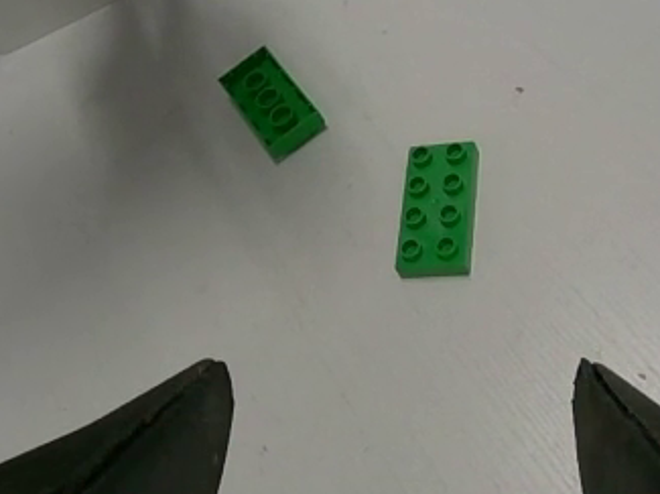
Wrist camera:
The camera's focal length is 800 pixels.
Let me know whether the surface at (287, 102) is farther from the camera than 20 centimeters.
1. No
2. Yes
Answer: 2
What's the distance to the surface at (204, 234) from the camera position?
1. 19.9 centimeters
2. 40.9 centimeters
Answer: 2
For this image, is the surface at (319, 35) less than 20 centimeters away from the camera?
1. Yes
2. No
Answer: 2
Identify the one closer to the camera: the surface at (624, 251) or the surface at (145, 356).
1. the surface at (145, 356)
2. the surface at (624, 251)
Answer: 2
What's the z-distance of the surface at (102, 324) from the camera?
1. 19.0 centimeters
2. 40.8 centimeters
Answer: 2
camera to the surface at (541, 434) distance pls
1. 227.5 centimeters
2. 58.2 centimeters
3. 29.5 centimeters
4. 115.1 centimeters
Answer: 3
